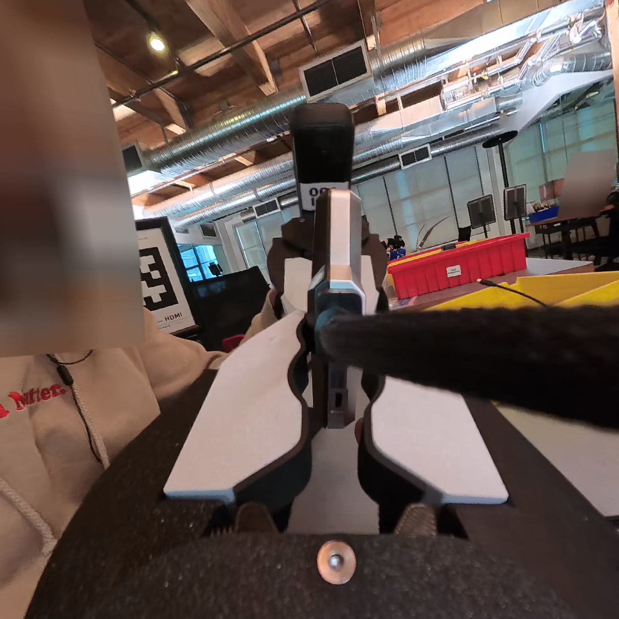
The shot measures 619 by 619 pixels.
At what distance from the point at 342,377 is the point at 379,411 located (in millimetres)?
45

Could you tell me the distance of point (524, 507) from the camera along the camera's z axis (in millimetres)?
54

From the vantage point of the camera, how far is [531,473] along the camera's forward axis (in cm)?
6.0

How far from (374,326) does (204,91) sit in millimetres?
5160

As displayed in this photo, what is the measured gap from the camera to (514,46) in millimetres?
4012

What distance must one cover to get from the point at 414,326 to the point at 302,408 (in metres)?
0.04

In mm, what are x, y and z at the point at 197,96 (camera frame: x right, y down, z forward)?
(-1323, -2588, 4414)

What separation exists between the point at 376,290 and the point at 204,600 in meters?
0.19

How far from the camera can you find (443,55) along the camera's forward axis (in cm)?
331.7

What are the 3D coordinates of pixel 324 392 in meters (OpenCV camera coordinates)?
(0.008, 0.035, 0.128)

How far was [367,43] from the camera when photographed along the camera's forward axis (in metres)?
3.71

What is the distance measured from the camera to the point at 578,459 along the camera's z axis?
0.817 ft

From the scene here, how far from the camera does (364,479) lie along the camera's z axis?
72mm

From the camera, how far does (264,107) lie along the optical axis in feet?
12.24

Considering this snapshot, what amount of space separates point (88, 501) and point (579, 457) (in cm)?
35.2

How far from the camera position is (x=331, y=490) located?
1.033ft

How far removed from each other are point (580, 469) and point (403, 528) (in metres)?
0.30

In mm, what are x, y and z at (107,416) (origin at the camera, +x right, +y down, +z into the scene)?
(-218, 122, 367)
